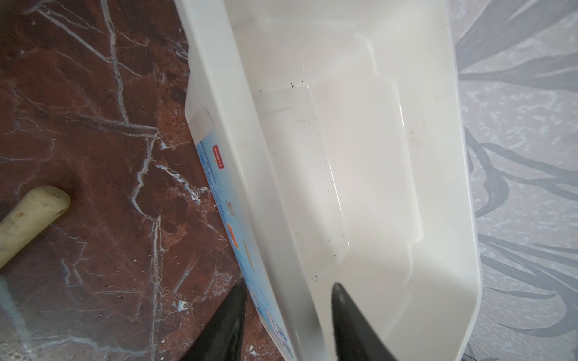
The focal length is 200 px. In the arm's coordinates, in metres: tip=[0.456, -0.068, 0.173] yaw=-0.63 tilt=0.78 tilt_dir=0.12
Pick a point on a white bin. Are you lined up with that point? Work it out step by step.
White bin: at (322, 109)
Going straight down, the gripper lands at: (200, 233)
Error right in the image ~ 0.159 m
Error up in the image ~ 0.153 m
Image right, in the arm's axes = (cos(yaw), sin(yaw)) = (cos(-0.63), sin(-0.63)) = (0.808, -0.589)
Image up, in the arm's axes = (-sin(yaw), cos(yaw)) = (0.589, 0.808)
Move = error right * image right + error up * image up = 0.159 * (0.808, -0.589) + 0.153 * (0.589, 0.808) = (0.219, 0.030) m
New position = tip + move = (0.456, -0.068) + (0.219, 0.030) = (0.675, -0.038) m
Length of the move = sqrt(0.219**2 + 0.030**2) = 0.221 m
Lined up (within 0.02 m)? 0.221 >= 0.02, so no
